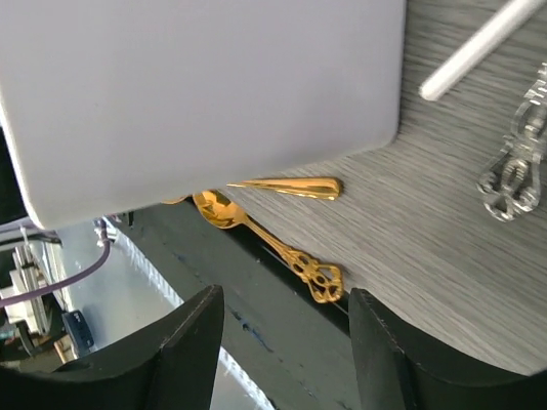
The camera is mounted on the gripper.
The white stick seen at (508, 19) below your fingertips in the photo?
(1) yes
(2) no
2
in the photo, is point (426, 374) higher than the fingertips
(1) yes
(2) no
2
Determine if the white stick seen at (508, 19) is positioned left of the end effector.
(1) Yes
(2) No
2
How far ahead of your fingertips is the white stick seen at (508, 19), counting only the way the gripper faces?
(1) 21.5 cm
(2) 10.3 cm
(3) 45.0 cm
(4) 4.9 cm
4
